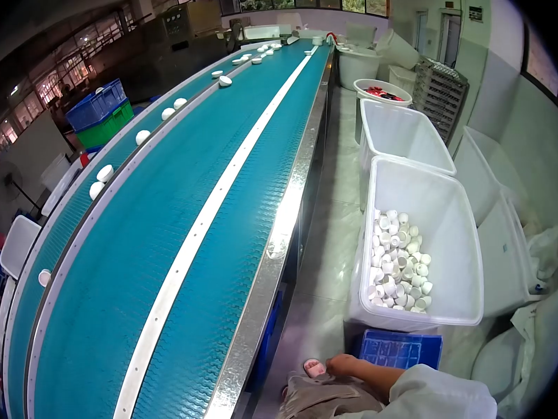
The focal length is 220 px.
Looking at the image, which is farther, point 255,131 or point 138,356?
point 255,131

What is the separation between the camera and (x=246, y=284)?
0.50m

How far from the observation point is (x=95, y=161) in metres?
0.95

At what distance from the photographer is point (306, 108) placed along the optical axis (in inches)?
41.63

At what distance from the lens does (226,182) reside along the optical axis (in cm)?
73.1

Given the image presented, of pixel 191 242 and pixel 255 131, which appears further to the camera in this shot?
pixel 255 131

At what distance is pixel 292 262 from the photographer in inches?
44.96

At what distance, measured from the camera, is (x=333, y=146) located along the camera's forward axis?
2.17m

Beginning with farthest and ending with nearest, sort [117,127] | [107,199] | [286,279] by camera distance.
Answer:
[117,127], [286,279], [107,199]

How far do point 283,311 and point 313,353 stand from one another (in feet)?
1.25

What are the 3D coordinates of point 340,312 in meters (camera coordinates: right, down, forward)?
(0.396, 0.639, 1.210)

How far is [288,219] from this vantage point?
56.2cm

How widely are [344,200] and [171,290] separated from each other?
5.067 feet

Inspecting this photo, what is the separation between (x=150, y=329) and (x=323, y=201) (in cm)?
141.9

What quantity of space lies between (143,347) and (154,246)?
0.31 meters

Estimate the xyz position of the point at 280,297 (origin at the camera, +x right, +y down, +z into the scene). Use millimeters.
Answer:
(11, 464, 1075)

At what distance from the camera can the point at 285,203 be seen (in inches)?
23.49

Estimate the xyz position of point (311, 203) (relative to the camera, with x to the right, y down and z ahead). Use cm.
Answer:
(22.1, -3.8, 146.2)

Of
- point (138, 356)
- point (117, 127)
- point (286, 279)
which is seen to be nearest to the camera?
point (138, 356)

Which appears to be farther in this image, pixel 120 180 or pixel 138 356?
pixel 120 180

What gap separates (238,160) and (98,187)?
701mm

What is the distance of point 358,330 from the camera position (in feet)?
3.31

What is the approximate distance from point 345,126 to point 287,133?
2.13 metres
